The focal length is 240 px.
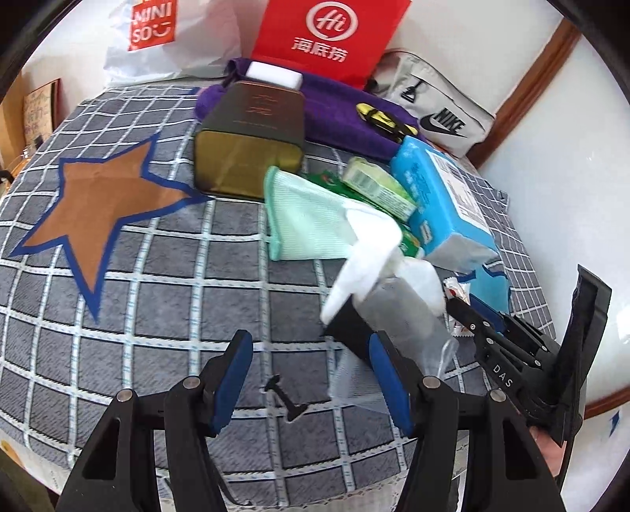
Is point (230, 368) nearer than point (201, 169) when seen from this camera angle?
Yes

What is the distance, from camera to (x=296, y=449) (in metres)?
0.12

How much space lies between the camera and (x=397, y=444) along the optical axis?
13.2cm

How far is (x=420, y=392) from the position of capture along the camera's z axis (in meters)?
0.07

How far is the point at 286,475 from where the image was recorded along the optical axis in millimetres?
103

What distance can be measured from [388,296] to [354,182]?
0.367 ft

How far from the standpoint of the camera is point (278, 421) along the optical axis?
120 mm

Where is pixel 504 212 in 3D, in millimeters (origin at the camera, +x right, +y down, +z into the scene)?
(485, -154, 446)

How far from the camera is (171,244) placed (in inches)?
5.80

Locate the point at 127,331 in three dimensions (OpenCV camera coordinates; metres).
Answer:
(-0.110, 0.035, 0.112)

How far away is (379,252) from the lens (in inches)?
5.93

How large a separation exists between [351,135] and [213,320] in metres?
0.25

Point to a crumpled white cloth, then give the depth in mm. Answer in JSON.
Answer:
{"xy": [374, 252], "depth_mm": 150}

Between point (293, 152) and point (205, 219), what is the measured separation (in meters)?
0.08

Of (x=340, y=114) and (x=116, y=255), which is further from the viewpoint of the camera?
(x=340, y=114)

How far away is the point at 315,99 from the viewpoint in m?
0.33

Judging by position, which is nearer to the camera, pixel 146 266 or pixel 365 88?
pixel 146 266

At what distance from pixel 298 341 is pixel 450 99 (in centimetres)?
57.0
